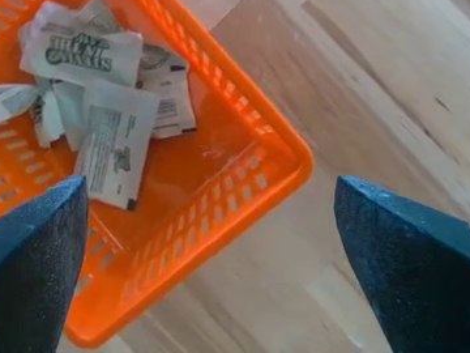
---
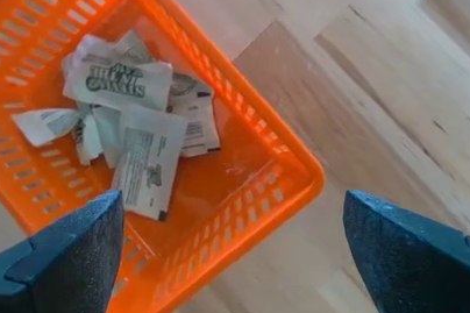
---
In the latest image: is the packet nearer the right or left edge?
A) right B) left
B)
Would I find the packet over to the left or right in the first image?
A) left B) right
A)
